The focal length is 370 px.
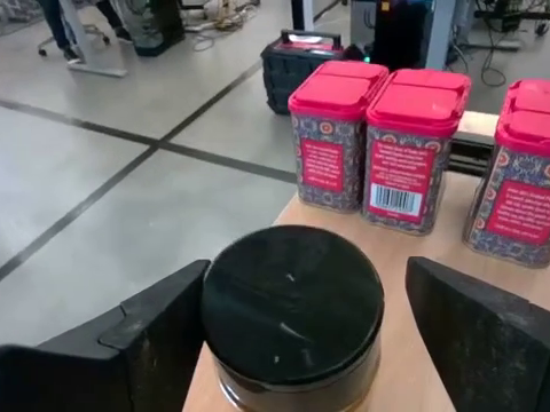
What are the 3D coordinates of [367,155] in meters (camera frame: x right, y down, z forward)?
(0.055, -0.031, 0.224)

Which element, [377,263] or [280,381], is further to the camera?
[377,263]

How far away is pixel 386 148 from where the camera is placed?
212 mm

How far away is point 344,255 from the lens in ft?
0.307

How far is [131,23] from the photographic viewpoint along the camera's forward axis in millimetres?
3111

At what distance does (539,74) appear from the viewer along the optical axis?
2200 millimetres

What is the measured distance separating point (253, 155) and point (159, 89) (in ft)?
3.935

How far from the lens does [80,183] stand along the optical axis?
1980 millimetres

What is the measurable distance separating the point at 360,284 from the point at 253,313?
0.026 metres

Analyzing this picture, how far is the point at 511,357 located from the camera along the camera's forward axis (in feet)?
0.213

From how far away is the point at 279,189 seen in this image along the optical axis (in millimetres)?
1758

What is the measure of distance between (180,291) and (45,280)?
171.2 cm

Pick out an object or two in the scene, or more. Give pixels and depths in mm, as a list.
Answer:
- black lid [292, 304]: 85 mm

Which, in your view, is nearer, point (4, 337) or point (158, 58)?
point (4, 337)

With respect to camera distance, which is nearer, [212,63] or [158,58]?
[212,63]

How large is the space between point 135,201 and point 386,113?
5.818 ft

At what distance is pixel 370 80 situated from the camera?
0.230 metres

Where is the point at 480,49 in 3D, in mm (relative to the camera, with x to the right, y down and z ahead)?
(1387, -1055, 2499)
